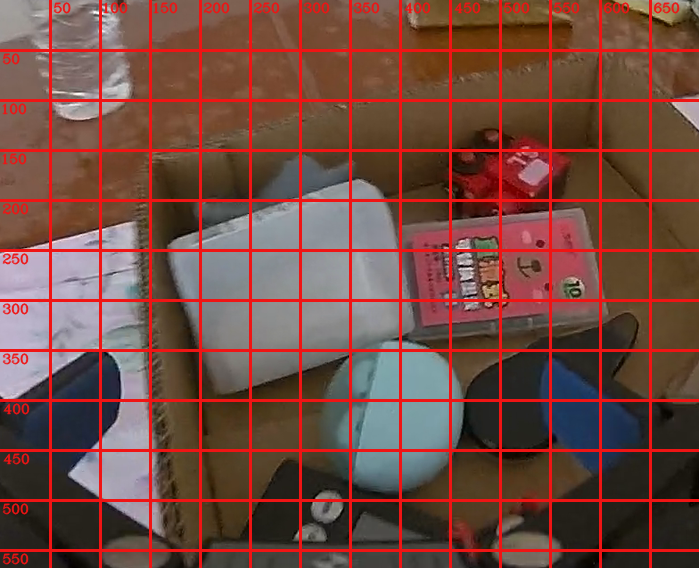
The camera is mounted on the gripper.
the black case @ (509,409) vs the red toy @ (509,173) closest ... the black case
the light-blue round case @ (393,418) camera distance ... 0.231 m
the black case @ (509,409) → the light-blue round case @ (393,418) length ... 0.045 m
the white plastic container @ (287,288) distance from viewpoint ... 0.246 m
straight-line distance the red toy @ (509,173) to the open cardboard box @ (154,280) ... 0.170 m
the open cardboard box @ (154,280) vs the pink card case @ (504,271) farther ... the pink card case
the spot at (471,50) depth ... 0.457 m
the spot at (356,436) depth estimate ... 0.227 m
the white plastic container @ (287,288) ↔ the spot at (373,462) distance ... 0.071 m
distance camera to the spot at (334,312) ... 0.253 m
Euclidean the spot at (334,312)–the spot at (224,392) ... 0.053 m
